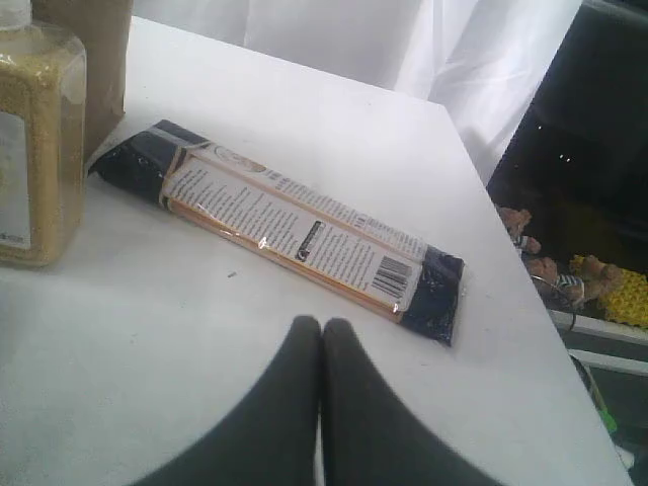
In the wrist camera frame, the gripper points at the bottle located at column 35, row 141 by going up.
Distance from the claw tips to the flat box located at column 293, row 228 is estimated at twenty-six centimetres.
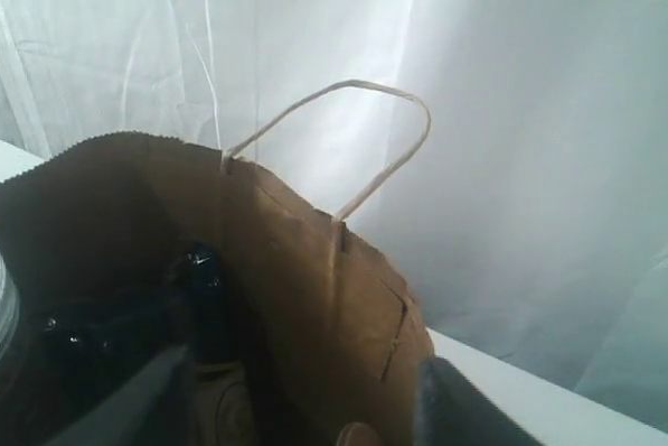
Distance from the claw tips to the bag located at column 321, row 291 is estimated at twelve centimetres.
